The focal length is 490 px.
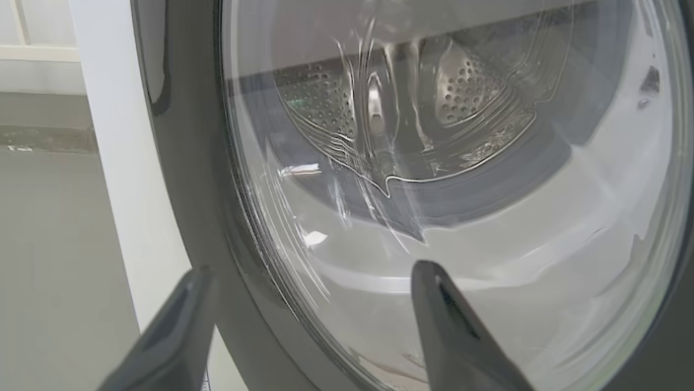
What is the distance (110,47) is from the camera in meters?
0.36

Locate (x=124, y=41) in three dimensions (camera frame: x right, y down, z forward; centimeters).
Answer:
(-16.9, -11.6, 36.0)

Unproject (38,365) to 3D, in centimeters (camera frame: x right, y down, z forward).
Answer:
(-41.0, 22.7, 62.4)

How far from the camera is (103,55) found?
1.206 feet

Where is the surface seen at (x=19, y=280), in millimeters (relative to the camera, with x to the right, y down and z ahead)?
(-522, 137, 746)

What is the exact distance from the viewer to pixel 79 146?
43.48 inches

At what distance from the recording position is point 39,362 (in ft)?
2.06

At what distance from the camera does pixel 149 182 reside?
1.389 ft

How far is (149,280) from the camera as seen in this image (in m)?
0.49

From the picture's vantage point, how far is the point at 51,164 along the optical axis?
104.6cm

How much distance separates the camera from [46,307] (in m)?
0.70

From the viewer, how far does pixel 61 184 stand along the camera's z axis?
3.218ft
